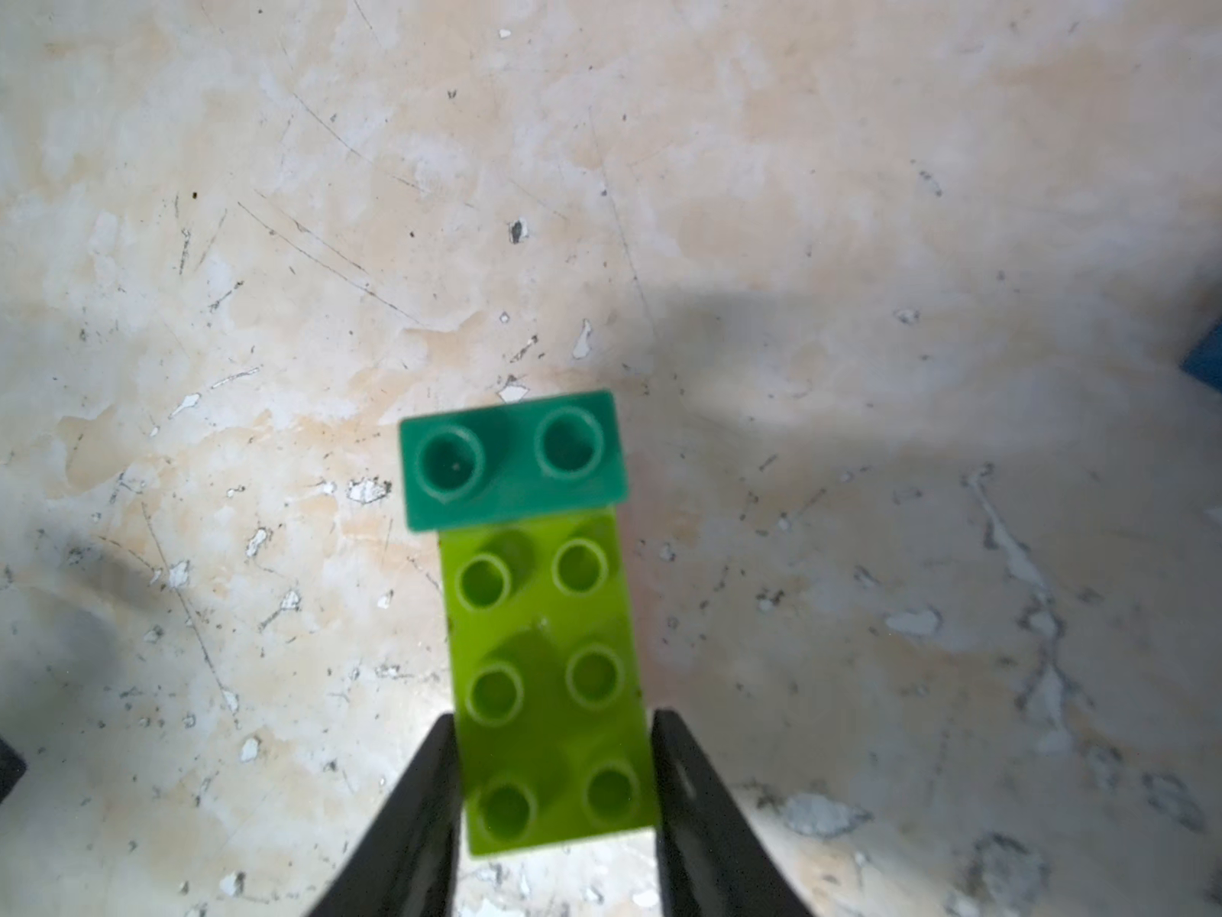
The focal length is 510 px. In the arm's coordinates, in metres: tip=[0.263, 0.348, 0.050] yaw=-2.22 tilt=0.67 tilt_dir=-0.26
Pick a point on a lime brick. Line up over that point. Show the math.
Lime brick: at (547, 675)
Spot straight below the gripper: (544, 739)
Gap right in the picture ≈ 0.004 m
Gap up in the picture ≈ 0.014 m
Picture right, in the arm's axes = (cos(yaw), sin(yaw)) = (cos(-2.22), sin(-2.22)) = (-0.605, -0.797)
Picture up, in the arm's axes = (-sin(yaw), cos(yaw)) = (0.797, -0.605)
Move = gap right · picture right + gap up · picture up = 0.004 · (-0.605, -0.797) + 0.014 · (0.797, -0.605) = (0.009, -0.012) m
Target = tip + move = (0.263, 0.348) + (0.009, -0.012) = (0.272, 0.336) m
Length of the move = √(0.009² + (-0.012)²) = 0.015 m
Lined up already (within 0.02 m)? 0.015 < 0.02, so yes
